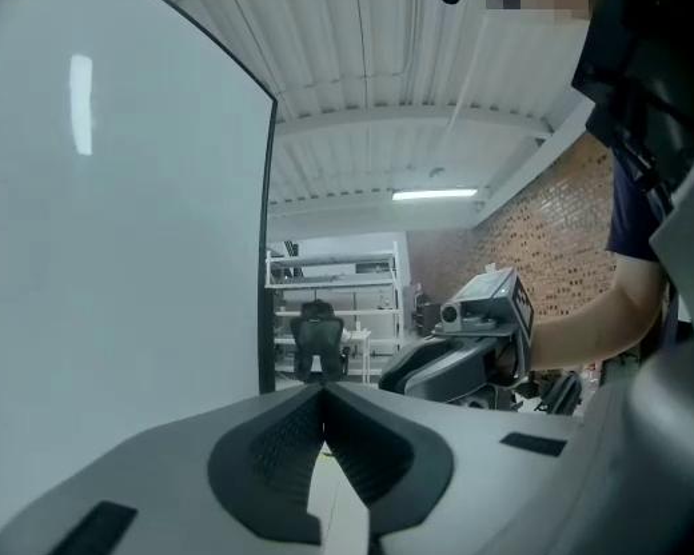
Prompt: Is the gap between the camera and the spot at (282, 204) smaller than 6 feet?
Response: no

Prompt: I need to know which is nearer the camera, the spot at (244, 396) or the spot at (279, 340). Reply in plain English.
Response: Looks like the spot at (244, 396).

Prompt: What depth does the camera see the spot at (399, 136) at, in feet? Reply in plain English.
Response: Around 6.6 feet.

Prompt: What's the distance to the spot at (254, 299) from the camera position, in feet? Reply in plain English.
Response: About 1.2 feet.

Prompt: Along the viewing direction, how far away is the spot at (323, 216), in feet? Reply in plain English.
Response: 12.0 feet, roughly.

